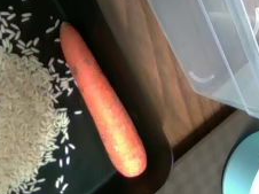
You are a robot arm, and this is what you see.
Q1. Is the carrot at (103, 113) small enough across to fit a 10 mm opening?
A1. No.

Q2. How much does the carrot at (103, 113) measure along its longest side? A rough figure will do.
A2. 134 mm.

